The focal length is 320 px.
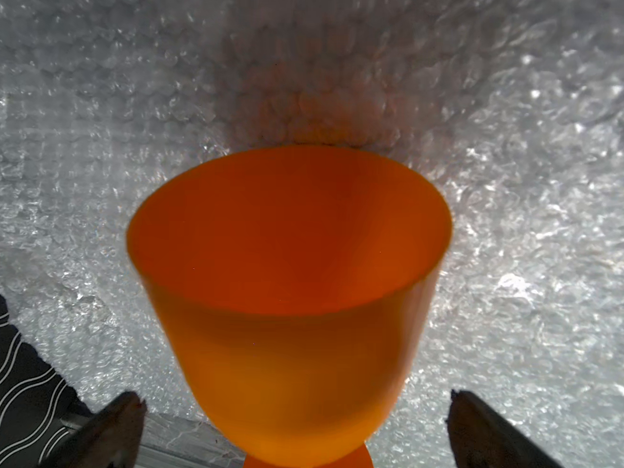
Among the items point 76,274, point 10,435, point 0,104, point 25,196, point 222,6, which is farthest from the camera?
point 10,435

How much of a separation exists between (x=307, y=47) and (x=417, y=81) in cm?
3.8

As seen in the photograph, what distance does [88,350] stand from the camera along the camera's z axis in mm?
266

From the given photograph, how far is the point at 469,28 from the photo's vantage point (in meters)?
0.09

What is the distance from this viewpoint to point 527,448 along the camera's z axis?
0.236 feet

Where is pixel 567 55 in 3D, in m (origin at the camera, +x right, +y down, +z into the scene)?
(0.071, -0.047, 0.092)

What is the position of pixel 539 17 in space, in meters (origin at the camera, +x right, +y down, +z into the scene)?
(0.062, -0.055, 0.089)

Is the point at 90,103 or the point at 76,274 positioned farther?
the point at 76,274

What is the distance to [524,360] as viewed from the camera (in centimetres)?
14.9

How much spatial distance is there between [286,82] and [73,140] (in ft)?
0.38

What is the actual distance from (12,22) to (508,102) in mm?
194

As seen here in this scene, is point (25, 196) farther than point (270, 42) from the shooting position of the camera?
Yes

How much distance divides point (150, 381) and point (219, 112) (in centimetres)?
23.3

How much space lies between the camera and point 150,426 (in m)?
0.31

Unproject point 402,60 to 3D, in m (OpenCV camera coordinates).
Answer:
(0.028, -0.051, 0.103)

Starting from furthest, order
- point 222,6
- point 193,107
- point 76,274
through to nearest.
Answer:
point 76,274
point 193,107
point 222,6

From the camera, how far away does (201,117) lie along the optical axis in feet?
0.42

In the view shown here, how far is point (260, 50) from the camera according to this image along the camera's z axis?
112 mm

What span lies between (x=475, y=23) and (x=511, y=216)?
6.1 cm

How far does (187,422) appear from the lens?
11.18 inches

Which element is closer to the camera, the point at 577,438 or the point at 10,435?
the point at 577,438

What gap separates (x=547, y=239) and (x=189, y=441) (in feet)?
1.09

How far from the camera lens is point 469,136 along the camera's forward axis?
0.11 meters
